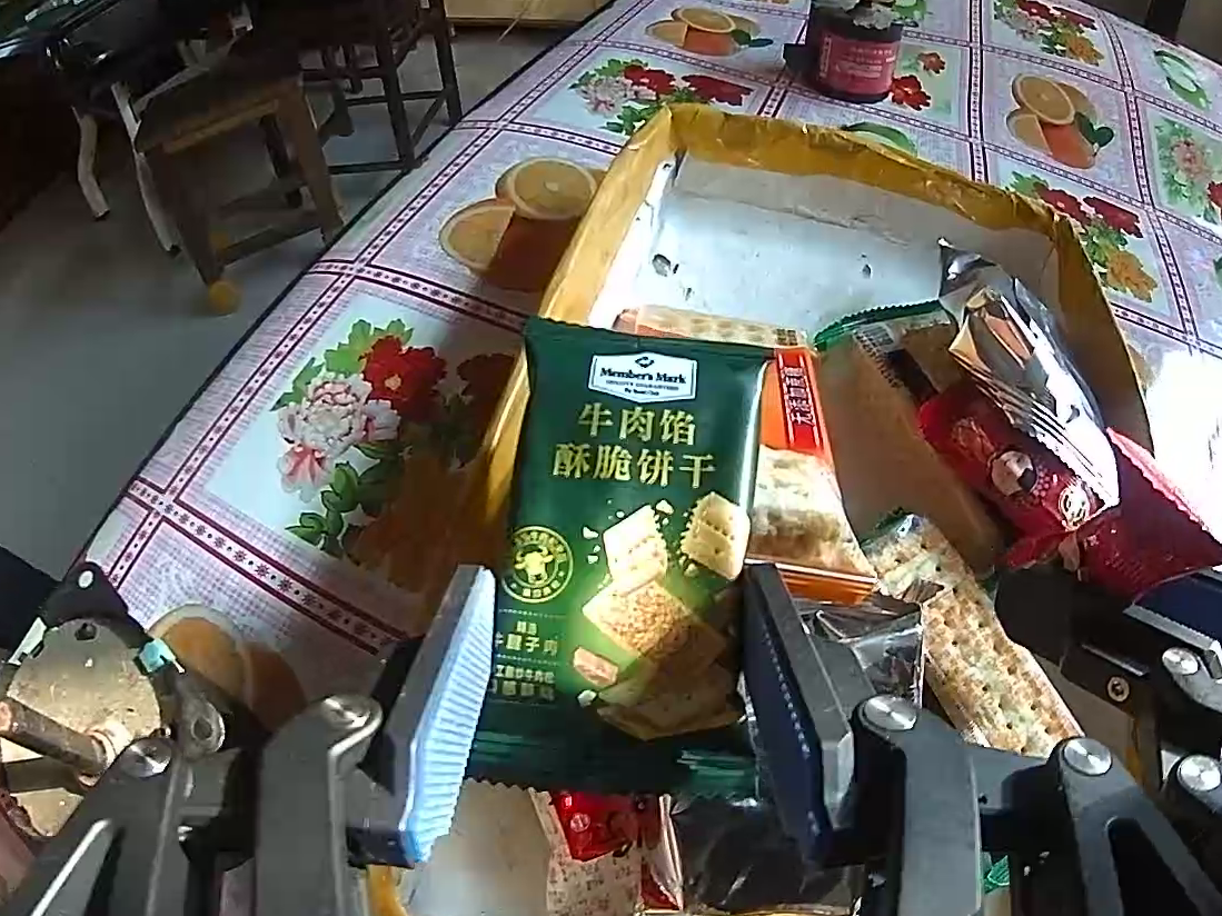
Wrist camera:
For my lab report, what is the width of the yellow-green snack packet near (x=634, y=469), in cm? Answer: about 4 centimetres
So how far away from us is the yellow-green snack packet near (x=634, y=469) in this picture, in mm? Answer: about 126 millimetres
